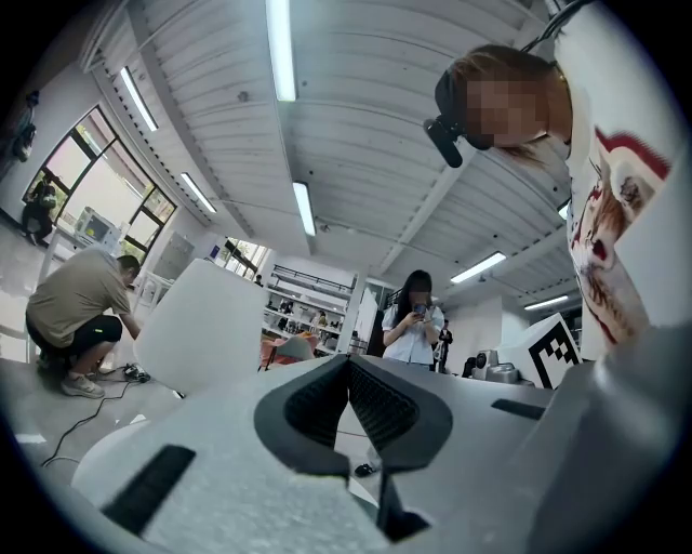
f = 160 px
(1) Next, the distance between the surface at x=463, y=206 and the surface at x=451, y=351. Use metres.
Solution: 4.72
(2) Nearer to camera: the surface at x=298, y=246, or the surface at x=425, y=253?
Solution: surface at x=425, y=253
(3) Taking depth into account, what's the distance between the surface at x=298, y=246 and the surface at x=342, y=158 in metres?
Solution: 2.95
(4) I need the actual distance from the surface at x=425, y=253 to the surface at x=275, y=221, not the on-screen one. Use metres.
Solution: 3.38
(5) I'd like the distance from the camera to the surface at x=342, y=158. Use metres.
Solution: 1.81
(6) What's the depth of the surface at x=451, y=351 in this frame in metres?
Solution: 4.56
